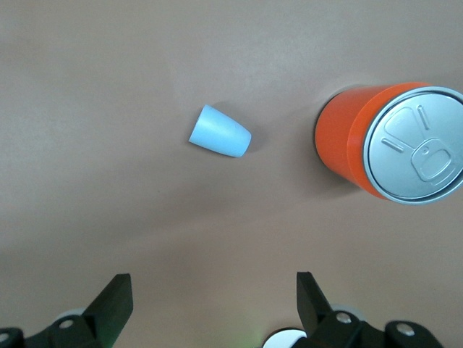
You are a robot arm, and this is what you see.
- For a two-finger grasp, how wide is the cup? Answer in metres. Digits only.
= 0.072
- How long is the cup please? Answer in metres. Digits only.
= 0.107
- The cup — depth? Answer in metres. Digits only.
= 0.513
